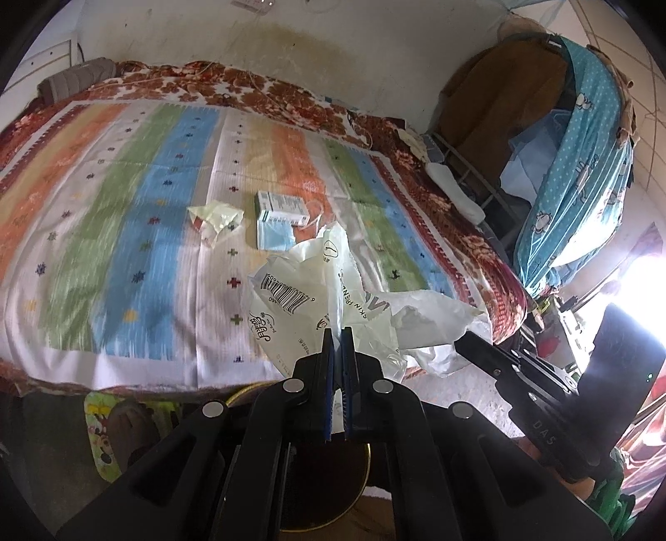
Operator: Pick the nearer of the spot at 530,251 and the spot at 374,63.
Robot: the spot at 530,251
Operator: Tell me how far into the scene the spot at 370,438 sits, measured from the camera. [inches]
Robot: 2.5 inches
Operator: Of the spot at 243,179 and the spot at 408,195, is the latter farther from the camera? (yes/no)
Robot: yes
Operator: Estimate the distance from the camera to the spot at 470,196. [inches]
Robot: 42.9 inches
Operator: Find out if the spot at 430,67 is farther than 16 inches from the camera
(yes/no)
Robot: yes
